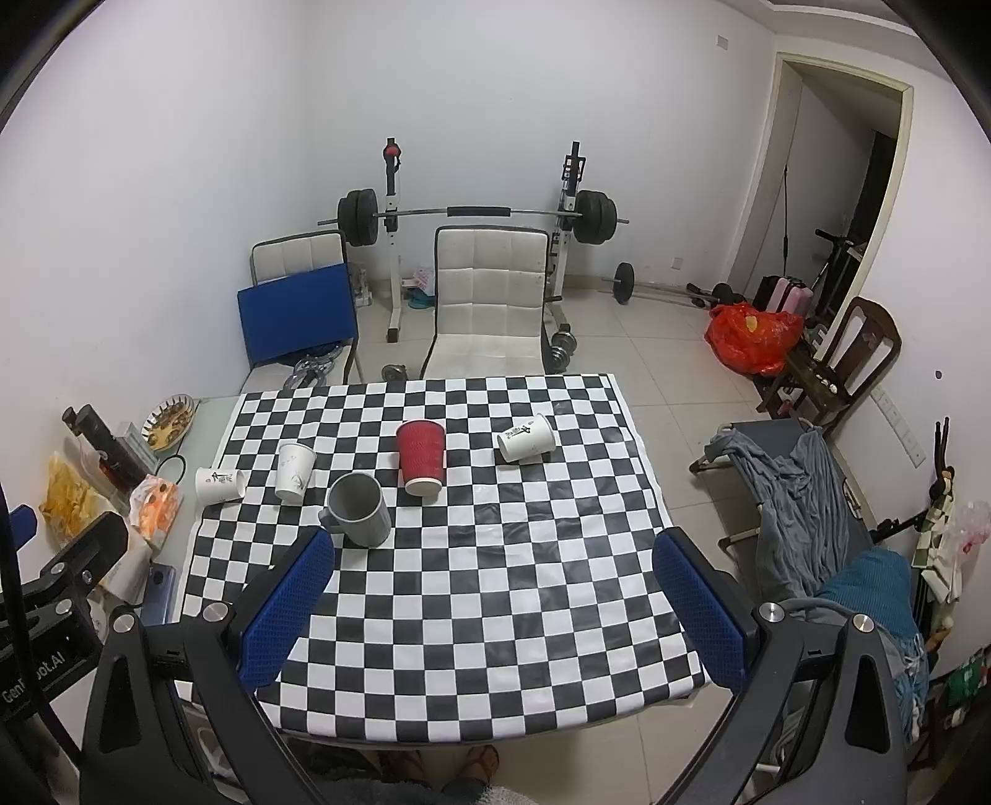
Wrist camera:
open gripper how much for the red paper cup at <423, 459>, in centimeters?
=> 7.8 cm
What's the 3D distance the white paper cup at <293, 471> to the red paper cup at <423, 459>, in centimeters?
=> 23.4 cm
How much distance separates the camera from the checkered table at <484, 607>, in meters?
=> 0.517 m
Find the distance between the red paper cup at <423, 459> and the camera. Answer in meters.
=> 0.611 m
